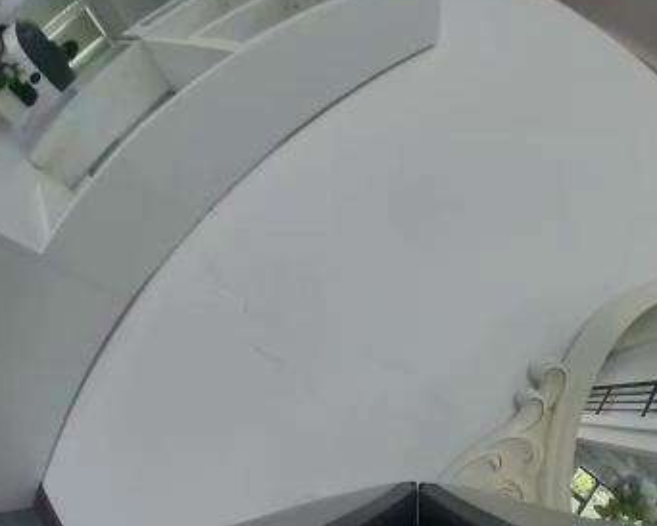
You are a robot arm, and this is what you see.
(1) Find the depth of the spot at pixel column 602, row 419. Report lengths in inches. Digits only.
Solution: 11.3
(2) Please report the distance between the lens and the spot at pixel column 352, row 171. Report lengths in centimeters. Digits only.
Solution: 64.8
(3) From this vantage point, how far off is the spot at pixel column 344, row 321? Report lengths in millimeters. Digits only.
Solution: 500
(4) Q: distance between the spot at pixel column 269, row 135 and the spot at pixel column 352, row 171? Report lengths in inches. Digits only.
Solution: 8.6
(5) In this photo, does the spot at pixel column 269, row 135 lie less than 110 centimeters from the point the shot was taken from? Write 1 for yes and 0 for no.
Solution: 1
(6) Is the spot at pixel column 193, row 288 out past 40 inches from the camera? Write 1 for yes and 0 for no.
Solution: 0
